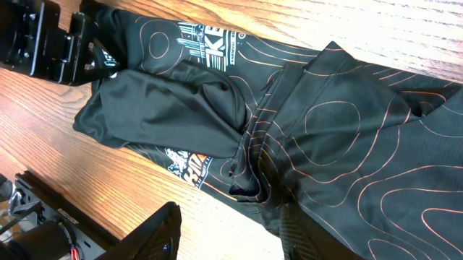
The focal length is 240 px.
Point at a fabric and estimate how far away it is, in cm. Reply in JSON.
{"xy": [312, 129], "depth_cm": 20.8}
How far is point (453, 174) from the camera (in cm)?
17.4
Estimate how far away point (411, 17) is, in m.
0.175
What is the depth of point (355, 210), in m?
0.207
